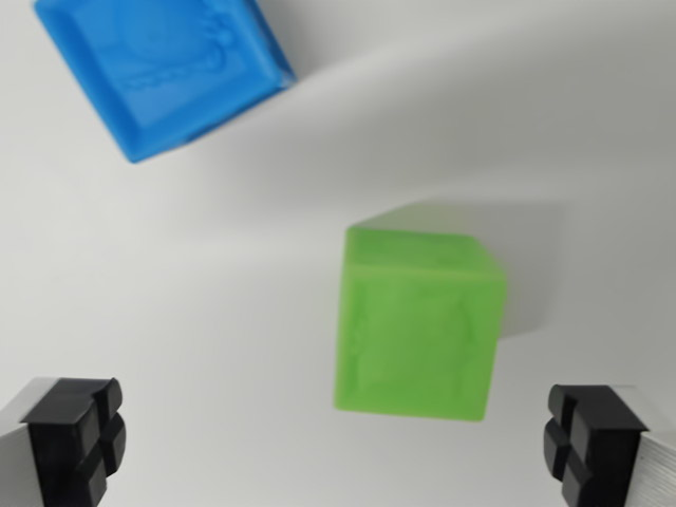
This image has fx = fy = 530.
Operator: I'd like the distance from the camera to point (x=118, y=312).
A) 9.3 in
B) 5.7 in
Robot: A
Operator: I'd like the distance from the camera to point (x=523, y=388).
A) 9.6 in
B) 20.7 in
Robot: A
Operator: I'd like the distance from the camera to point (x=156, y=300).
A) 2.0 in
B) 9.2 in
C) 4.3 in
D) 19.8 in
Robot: B
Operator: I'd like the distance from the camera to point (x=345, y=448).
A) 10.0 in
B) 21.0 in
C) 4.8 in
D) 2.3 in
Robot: A
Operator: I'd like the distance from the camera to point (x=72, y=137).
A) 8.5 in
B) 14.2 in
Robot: A
